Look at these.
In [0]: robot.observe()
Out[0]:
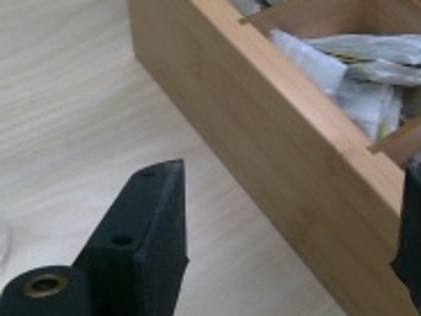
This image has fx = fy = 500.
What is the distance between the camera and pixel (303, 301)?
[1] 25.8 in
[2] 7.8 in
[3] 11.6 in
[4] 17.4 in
[2] 7.8 in

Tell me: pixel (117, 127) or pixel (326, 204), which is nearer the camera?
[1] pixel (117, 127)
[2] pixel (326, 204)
[2] pixel (326, 204)

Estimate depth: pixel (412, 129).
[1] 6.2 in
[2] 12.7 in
[1] 6.2 in

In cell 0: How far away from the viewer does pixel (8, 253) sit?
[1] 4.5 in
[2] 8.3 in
[2] 8.3 in

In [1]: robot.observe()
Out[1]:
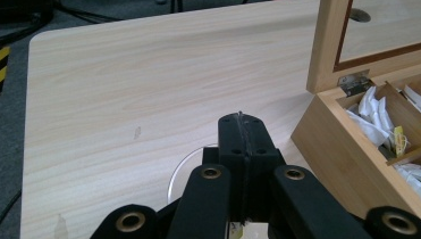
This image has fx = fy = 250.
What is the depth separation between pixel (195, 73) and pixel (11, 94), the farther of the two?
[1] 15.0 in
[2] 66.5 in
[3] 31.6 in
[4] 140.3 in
[3] 31.6 in

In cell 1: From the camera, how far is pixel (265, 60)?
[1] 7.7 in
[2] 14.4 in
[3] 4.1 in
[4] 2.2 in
[2] 14.4 in

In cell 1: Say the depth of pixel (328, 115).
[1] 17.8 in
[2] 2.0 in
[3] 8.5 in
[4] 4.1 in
[3] 8.5 in

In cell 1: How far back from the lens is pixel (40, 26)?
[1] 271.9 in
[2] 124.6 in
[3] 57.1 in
[3] 57.1 in

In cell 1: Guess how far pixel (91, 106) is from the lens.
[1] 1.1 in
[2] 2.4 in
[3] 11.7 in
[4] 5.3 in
[3] 11.7 in

